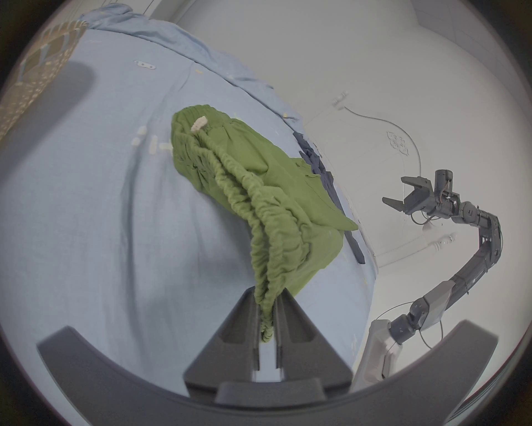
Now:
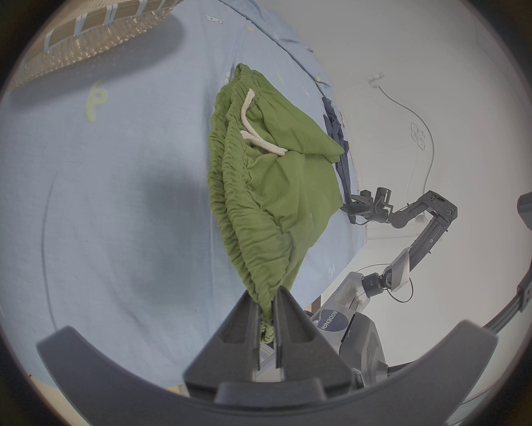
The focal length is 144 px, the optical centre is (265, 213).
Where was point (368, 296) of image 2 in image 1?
[400, 343]
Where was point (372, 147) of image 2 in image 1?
[355, 169]
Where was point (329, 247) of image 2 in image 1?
[344, 321]
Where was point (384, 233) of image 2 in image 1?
[394, 256]
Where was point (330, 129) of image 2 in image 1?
[310, 164]
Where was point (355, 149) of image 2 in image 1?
[338, 177]
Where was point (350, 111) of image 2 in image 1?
[323, 139]
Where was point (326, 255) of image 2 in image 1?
[342, 335]
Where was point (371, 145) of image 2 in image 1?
[354, 167]
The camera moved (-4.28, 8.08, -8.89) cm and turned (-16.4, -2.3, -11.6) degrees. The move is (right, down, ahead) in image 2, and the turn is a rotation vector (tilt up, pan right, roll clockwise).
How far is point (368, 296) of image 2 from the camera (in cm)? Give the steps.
Match in image 1: (400, 343)
Lens distortion: too large to triangulate
Estimated depth ≈ 40.7 cm
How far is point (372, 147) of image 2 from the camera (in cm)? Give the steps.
Match in image 1: (355, 169)
Lens distortion: too large to triangulate
Estimated depth ≈ 86.3 cm
